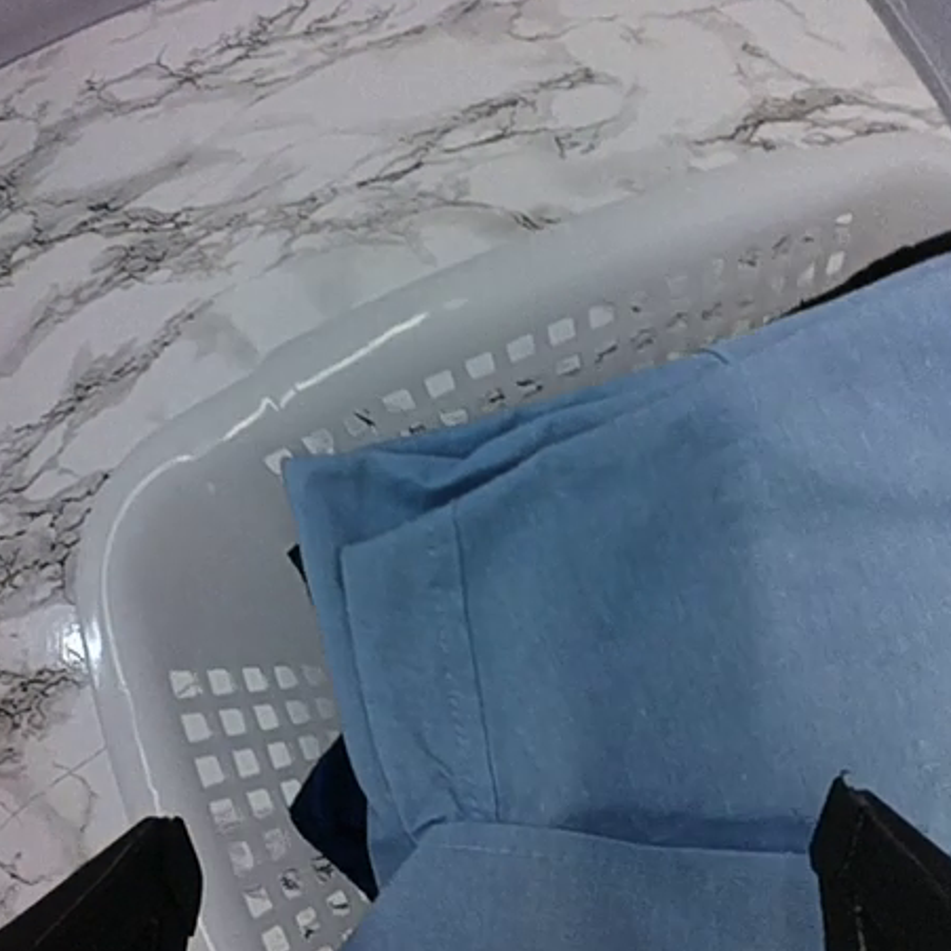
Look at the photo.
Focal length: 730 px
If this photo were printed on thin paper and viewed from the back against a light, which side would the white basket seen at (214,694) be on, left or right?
right
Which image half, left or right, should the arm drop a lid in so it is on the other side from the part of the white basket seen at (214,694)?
right
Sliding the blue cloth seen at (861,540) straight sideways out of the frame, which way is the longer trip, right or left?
left
